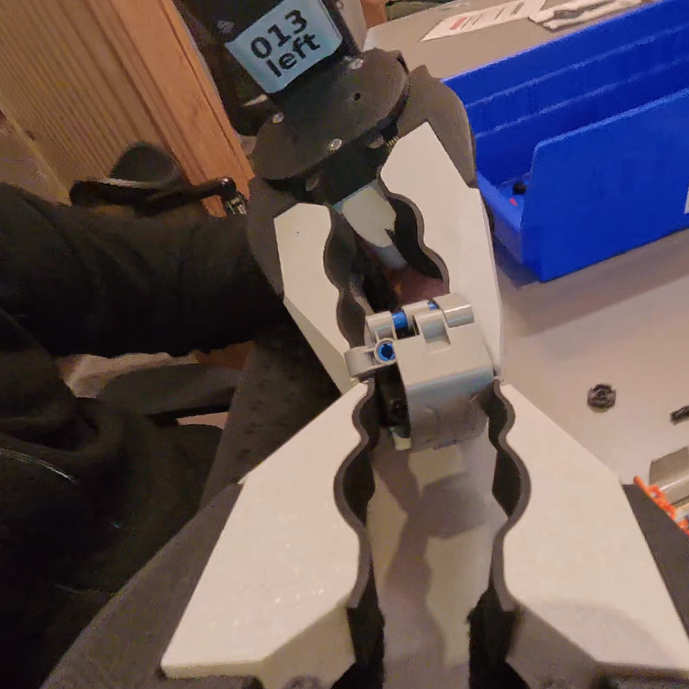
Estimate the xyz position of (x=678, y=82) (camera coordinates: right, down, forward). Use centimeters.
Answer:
(33.5, -25.5, 47.5)

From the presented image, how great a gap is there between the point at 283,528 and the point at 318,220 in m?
0.142

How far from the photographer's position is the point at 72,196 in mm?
596

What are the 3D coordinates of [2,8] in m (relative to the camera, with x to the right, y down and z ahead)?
(-0.310, -0.308, 0.600)

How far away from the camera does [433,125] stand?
0.630ft

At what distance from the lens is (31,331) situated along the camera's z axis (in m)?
0.357

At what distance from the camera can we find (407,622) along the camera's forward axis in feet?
0.659

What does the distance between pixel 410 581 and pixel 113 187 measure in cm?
52.6

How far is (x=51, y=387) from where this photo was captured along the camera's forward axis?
0.325m

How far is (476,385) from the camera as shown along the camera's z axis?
4.95 inches

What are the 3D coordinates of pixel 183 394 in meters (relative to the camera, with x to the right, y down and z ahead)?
(-0.190, 0.071, 0.651)

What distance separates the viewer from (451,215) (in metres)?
0.168

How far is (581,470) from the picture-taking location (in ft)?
0.282

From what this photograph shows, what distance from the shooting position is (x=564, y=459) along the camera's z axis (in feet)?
0.295

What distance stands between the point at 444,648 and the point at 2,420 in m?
0.254
